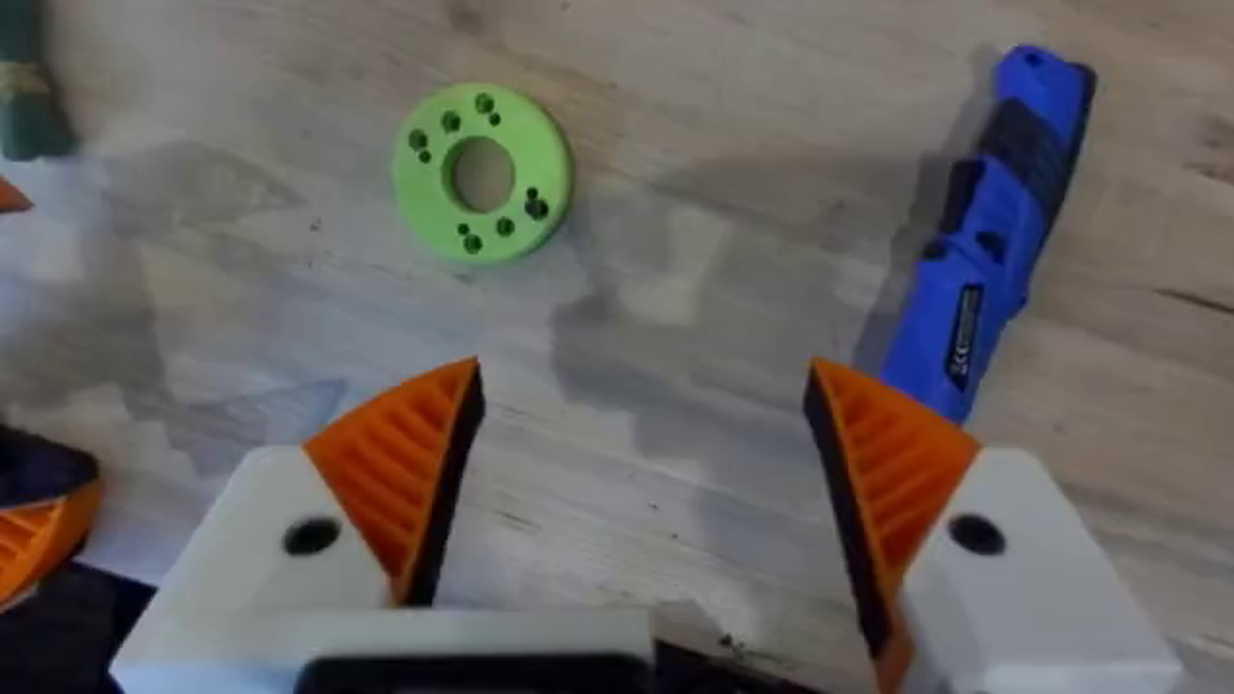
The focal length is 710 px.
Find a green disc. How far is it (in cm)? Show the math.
Pixel: (484, 170)
Endpoints: (482, 85), (482, 263)
Size in the image = 263 − 85 = 178 px
Actual size ≈ 8.8 cm
Depth = focal length × actual size / size in the image = 710 × 8.8 / 178 = 35.1 cm
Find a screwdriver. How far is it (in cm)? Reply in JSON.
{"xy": [990, 236], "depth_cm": 33.9}
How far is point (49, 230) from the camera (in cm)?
38.6
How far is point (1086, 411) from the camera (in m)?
0.384
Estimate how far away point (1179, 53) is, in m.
0.343
